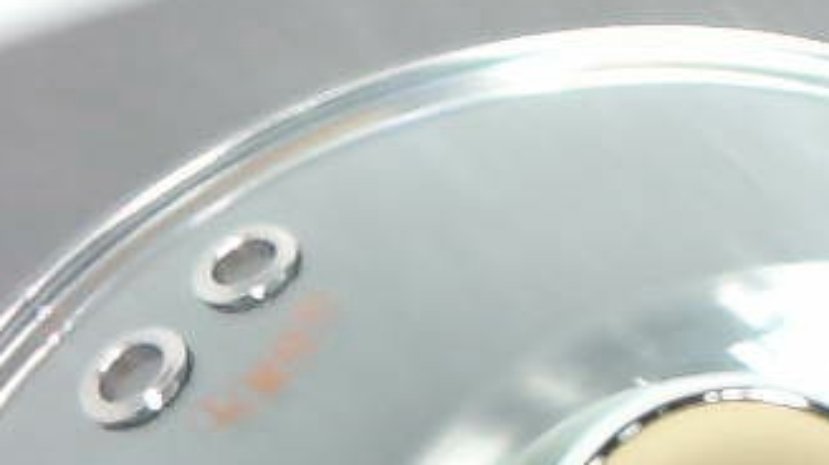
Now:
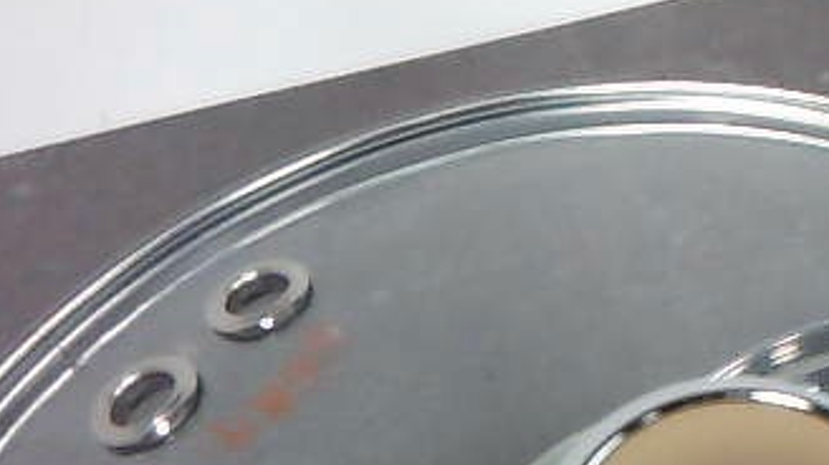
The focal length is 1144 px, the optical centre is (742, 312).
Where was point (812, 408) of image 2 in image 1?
moved
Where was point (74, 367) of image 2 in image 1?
moved
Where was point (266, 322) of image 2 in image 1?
moved
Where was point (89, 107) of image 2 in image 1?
out of view
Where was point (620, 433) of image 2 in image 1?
moved
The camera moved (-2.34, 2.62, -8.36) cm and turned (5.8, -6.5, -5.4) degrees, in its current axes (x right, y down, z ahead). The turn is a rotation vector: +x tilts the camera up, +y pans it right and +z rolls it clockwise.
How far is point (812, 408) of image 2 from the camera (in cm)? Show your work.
Match in image 1: it moved, so can't triangulate
Depth by eye: about 11.6 cm
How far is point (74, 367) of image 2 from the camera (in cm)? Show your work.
Match in image 1: it moved, so can't triangulate
Depth by eye: about 16.9 cm
